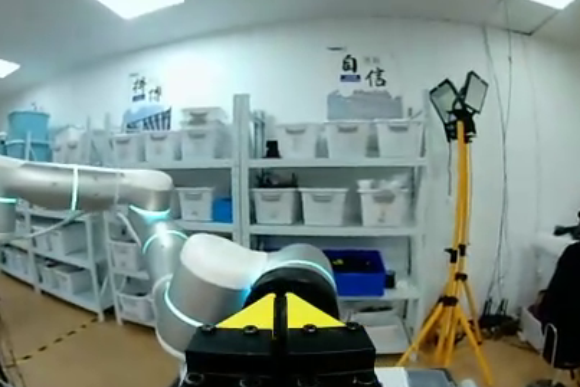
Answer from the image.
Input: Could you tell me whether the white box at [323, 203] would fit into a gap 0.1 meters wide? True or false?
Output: false
